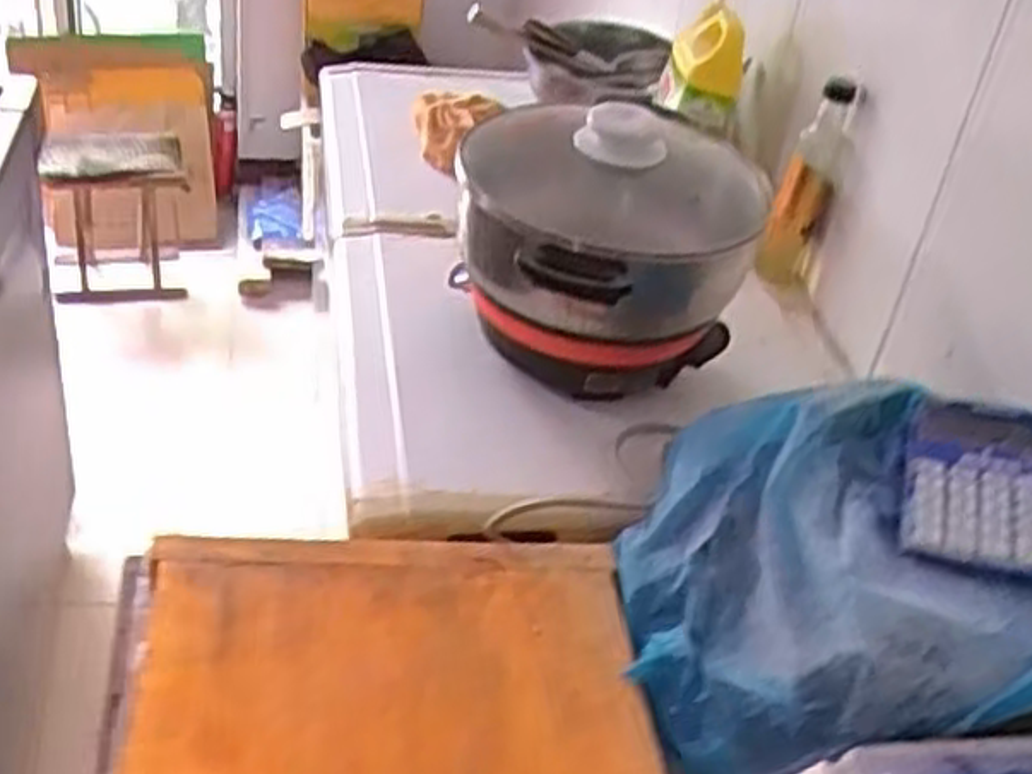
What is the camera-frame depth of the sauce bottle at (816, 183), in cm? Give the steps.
Edge pixels: (843, 76), (775, 287)
Actual size across the line of sight ≈ 24.5 cm
Apparent size = sqrt((843 - 775)^2 + (287 - 76)^2) = 222 px
Focal length ≈ 1170 px
Depth = focal length * actual size / apparent size = 1170 * 24.5 / 222 = 129.1 cm
